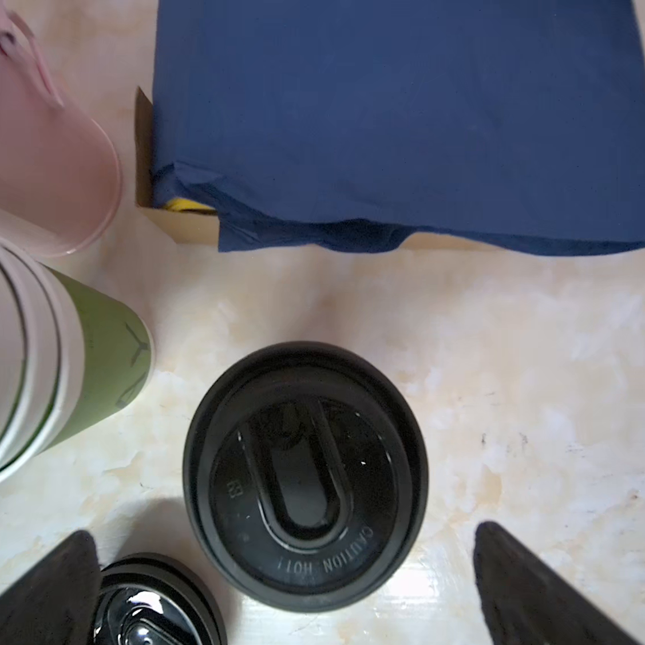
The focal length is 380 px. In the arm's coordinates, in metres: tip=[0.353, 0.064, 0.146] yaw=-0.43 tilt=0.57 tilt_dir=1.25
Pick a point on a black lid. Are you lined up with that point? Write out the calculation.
Black lid: at (305, 451)
Spot straight below the gripper: (295, 505)
Error right in the image: about 0.003 m
Error up in the image: about 0.017 m
Image right, in the arm's axes = (cos(yaw), sin(yaw)) = (cos(-0.43), sin(-0.43)) = (0.909, -0.417)
Image up, in the arm's axes = (-sin(yaw), cos(yaw)) = (0.417, 0.909)
Move = error right * image right + error up * image up = 0.003 * (0.909, -0.417) + 0.017 * (0.417, 0.909) = (0.010, 0.014) m
Goal = tip + move = (0.353, 0.064) + (0.010, 0.014) = (0.363, 0.078) m
Distance to move = sqrt(0.010^2 + 0.014^2) = 0.017 m
Lined up (within 0.02 m)? 0.017 < 0.02, so yes
